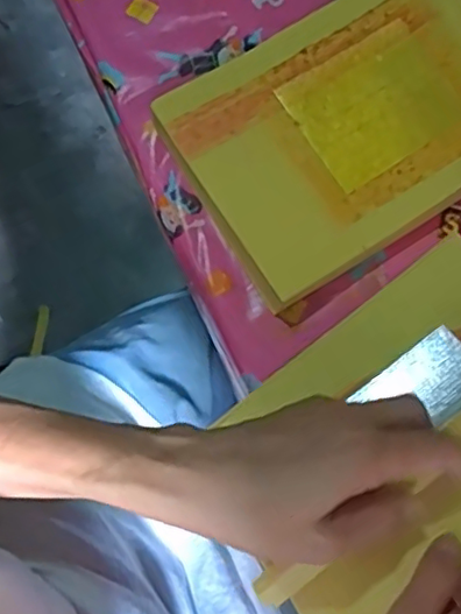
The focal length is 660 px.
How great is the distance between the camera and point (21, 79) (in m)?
1.30

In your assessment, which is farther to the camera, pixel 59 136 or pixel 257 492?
pixel 59 136

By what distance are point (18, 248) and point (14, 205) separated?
0.270ft

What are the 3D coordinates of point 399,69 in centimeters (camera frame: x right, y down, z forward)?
(11.6, -16.2, 44.0)

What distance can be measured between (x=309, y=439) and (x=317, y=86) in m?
0.25

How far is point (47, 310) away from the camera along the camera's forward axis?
1.25m

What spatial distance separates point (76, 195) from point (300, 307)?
889 mm

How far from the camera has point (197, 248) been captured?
1.480 feet

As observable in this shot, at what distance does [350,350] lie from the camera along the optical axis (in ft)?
1.39

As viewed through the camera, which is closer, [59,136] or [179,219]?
[179,219]

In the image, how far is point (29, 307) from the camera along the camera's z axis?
1.25 meters

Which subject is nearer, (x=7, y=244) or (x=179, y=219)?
(x=179, y=219)

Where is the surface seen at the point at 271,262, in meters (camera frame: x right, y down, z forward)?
(0.026, -0.028, 0.419)

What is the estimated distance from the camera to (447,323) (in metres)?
0.42

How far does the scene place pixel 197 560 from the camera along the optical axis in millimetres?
547

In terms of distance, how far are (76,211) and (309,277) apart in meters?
0.90

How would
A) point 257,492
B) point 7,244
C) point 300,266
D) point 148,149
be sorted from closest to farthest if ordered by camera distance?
point 257,492, point 300,266, point 148,149, point 7,244

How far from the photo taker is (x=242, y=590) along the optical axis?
0.55 meters

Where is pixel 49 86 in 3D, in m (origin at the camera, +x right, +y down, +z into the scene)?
(-0.351, -0.430, 1.302)

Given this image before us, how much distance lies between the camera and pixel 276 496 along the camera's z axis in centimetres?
29.2

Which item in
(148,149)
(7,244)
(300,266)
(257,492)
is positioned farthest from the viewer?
(7,244)

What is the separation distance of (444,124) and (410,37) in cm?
6.7

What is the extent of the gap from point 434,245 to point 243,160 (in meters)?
0.14
